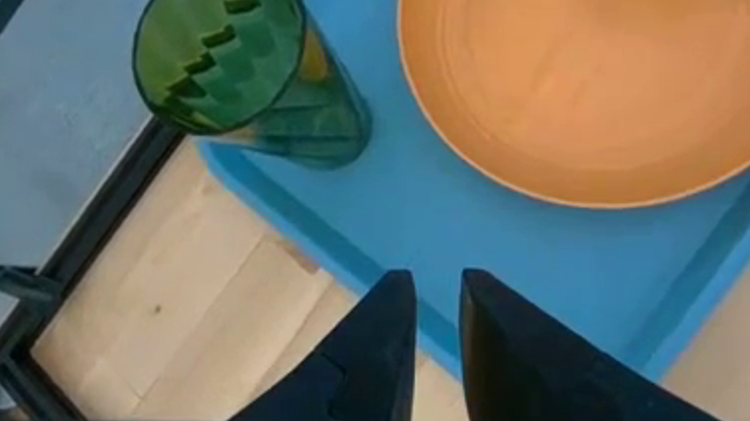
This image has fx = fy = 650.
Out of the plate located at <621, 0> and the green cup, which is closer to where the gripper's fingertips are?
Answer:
The green cup
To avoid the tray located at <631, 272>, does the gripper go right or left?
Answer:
Left
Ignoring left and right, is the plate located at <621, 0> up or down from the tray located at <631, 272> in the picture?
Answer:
Up
